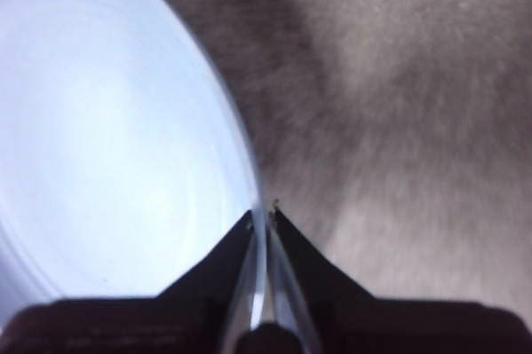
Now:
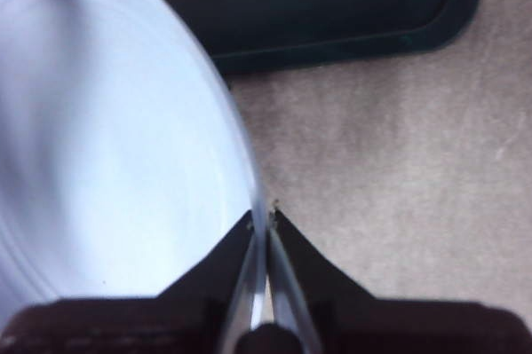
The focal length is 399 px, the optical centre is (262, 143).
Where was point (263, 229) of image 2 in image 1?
on the gripper
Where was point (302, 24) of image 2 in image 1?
out of view
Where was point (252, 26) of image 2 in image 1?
out of view
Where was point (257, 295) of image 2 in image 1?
moved
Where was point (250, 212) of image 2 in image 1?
on the gripper
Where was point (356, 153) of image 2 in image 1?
[420, 111]
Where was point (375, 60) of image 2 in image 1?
out of view
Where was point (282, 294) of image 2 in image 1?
on the gripper
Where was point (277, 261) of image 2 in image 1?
on the gripper
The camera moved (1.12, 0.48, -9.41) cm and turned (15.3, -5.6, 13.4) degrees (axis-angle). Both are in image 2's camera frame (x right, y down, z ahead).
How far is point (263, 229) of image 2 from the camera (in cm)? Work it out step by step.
In image 1: it moves with the camera, so can't triangulate
Depth ≈ 11.5 cm
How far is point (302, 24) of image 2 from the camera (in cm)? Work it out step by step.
In image 1: out of view, so can't triangulate
Depth ≈ 21.8 cm
